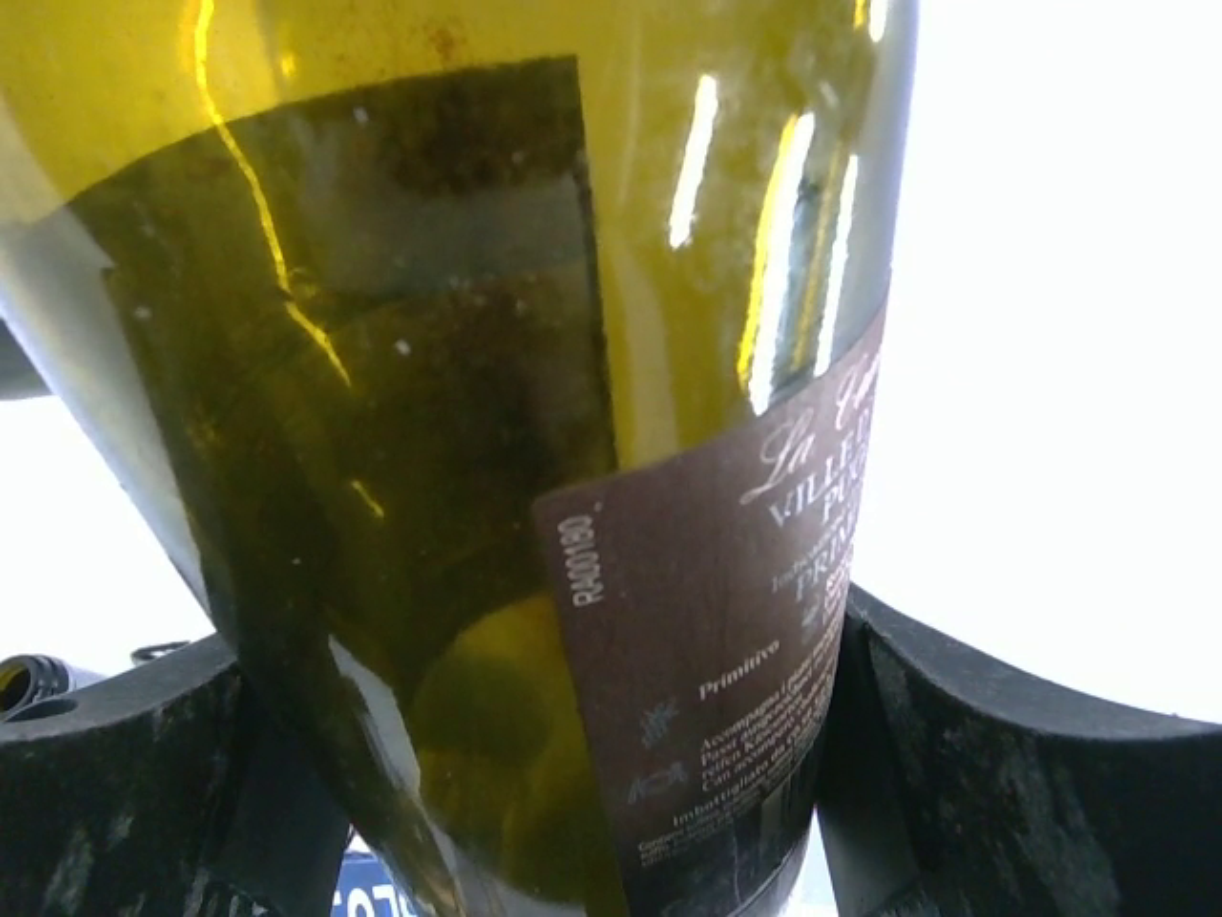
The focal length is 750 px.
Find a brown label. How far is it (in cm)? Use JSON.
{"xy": [697, 564], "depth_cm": 6.3}
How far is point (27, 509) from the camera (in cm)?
35.5
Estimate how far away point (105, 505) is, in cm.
40.1
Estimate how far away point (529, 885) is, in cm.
8.3
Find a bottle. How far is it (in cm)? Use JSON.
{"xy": [455, 316], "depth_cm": 5.1}
